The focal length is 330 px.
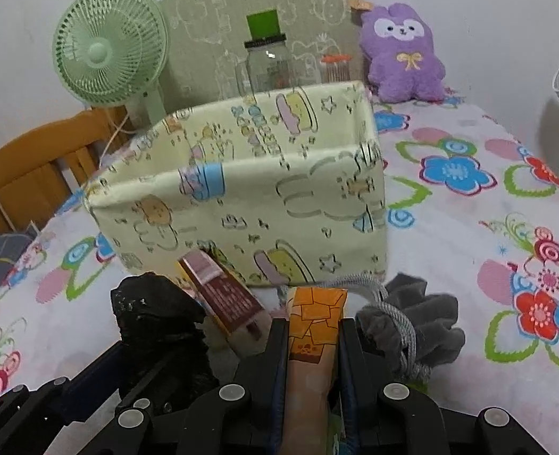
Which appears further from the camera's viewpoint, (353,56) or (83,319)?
(353,56)

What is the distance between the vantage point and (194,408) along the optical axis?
0.068 metres

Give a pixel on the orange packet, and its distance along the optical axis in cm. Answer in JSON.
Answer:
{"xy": [312, 334], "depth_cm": 10.4}

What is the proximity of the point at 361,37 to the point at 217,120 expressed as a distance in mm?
378

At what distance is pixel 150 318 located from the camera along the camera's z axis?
144 mm

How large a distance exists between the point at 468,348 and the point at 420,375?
4.0cm

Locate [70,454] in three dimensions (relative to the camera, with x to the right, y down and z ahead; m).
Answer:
(-0.143, 0.143, 0.143)

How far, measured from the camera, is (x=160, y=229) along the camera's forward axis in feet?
0.664

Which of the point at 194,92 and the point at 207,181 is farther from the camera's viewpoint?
the point at 194,92

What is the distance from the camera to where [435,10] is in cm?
50.1

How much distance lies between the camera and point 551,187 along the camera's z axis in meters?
0.243

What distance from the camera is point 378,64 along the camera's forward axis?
1.598 feet

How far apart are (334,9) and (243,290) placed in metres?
0.607

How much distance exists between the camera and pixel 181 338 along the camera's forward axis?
149 mm

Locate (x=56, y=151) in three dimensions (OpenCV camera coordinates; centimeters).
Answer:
(-61.2, -21.4, 72.7)

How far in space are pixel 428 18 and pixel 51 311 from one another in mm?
769

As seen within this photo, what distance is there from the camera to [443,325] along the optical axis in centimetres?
14.0

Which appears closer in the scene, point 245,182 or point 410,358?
point 410,358
